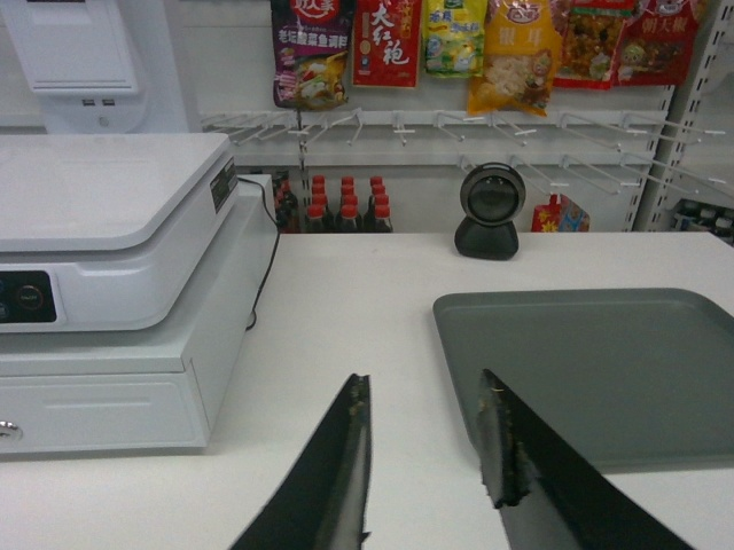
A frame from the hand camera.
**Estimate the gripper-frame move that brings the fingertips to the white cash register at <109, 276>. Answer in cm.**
18.2 cm to the left; 7.8 cm down; 18.7 cm forward.

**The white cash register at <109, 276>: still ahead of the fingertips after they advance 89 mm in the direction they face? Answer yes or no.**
Yes.

